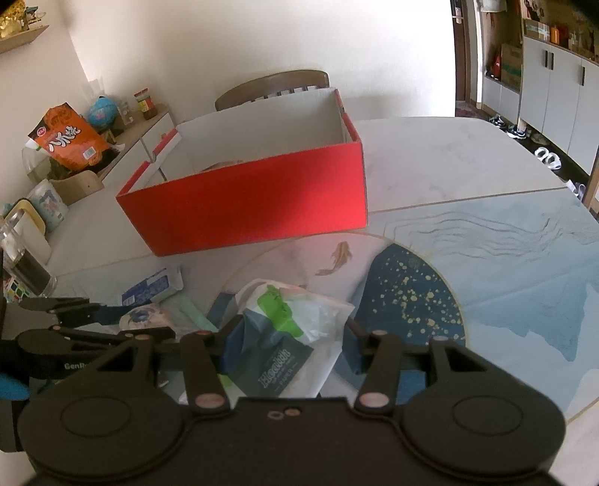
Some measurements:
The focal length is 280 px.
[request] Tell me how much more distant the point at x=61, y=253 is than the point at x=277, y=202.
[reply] 171 millimetres
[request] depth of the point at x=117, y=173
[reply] 692 millimetres
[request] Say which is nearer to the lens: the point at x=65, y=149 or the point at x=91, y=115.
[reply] the point at x=65, y=149
